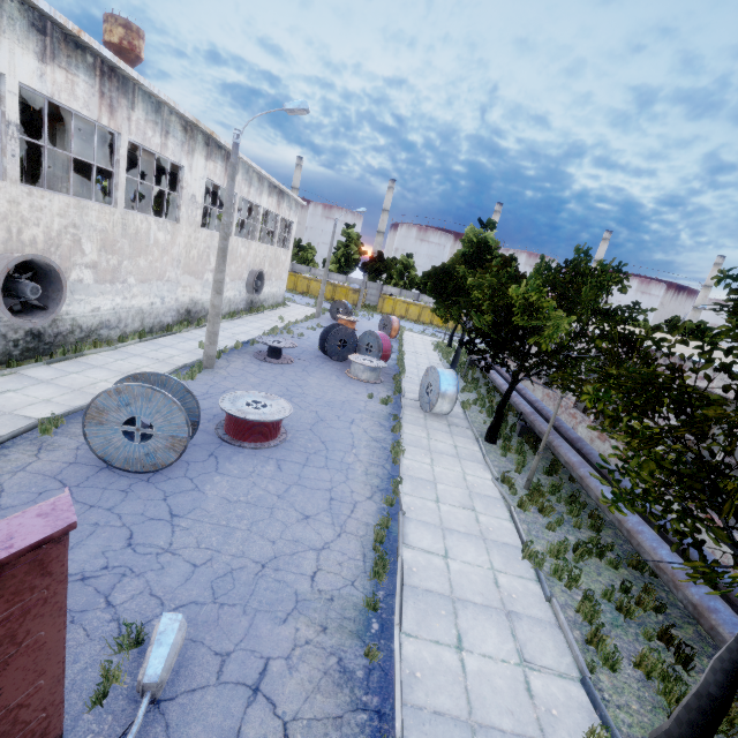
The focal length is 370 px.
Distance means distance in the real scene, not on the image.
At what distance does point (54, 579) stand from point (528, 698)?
20.6 ft

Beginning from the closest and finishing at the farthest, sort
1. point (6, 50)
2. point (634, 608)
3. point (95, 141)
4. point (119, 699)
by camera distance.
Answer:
point (119, 699)
point (634, 608)
point (6, 50)
point (95, 141)

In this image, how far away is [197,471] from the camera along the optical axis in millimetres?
8680

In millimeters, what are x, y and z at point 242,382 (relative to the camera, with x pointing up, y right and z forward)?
(-530, -5045, 14742)

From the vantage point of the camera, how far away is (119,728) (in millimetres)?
3996

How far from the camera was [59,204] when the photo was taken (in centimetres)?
1196

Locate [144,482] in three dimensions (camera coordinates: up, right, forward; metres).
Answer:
(-2.43, -4.79, 7.89)

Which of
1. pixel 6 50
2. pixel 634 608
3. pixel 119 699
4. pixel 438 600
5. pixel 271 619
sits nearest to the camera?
pixel 119 699

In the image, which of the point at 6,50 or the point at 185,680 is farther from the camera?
the point at 6,50

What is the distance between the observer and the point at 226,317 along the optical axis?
980 inches

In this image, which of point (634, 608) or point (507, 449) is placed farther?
point (507, 449)

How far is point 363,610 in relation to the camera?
20.2ft

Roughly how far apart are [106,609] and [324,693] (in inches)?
129

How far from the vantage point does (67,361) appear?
12.8 meters

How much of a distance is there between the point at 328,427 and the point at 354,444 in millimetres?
1288

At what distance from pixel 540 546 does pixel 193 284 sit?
67.1ft

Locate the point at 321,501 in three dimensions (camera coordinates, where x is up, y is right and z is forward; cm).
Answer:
(-310, -112, 866)

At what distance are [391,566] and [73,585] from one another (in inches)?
203

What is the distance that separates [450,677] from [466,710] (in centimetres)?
43

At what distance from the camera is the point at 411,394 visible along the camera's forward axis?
18219mm

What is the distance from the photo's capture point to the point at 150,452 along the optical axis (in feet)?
26.3

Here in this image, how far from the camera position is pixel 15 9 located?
9531 mm

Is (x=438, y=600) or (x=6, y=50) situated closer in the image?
(x=438, y=600)
